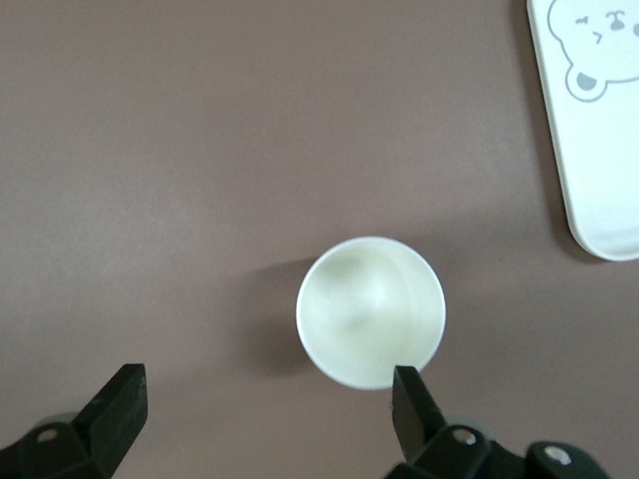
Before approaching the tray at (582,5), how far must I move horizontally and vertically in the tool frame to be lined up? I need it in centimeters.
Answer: right: 22.1 cm; up: 21.4 cm
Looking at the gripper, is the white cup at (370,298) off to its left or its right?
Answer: right
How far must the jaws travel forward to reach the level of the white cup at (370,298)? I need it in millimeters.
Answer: 133 mm
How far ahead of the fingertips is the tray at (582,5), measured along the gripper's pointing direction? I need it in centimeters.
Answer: 16.2 cm
